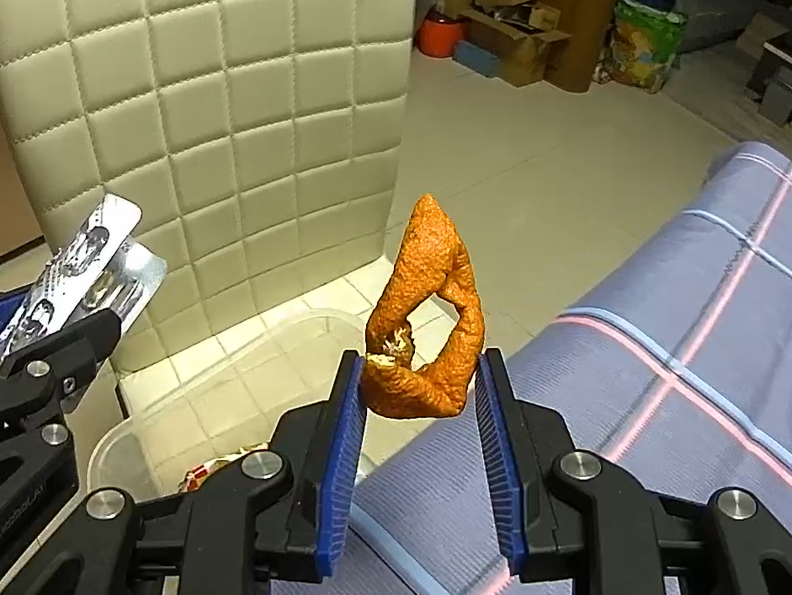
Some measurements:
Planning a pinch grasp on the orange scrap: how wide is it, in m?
0.025 m
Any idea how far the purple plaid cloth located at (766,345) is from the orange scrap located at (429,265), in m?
0.269 m
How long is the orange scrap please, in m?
0.046 m
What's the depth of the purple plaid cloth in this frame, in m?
0.271 m
